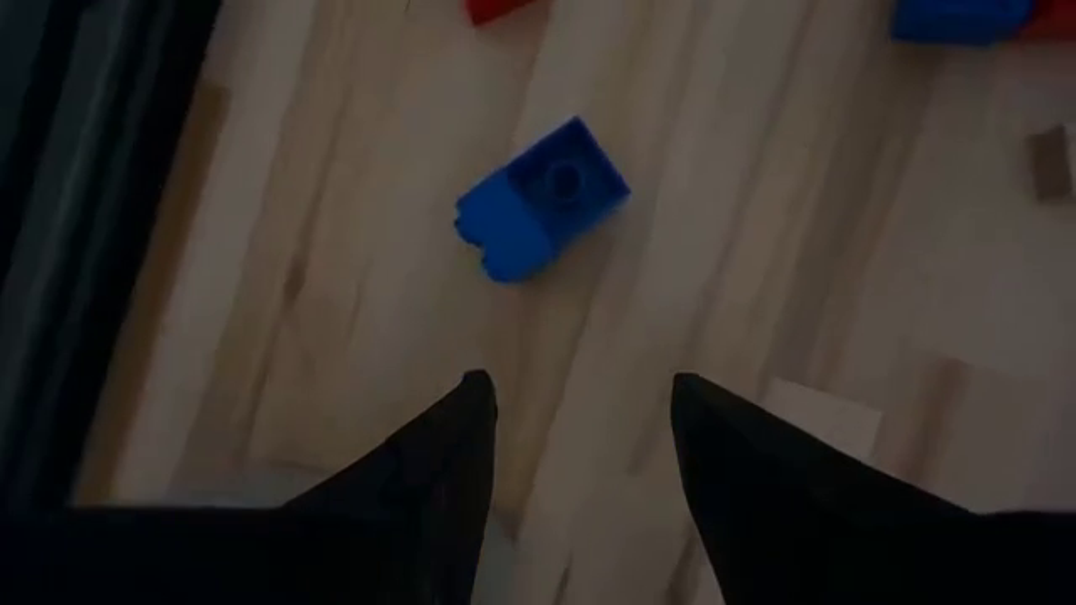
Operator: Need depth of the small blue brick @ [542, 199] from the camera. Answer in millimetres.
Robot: Around 181 mm.
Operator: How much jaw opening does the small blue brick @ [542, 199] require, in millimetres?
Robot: Looks like 34 mm.
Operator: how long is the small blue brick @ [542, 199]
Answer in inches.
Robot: Roughly 2.1 in.
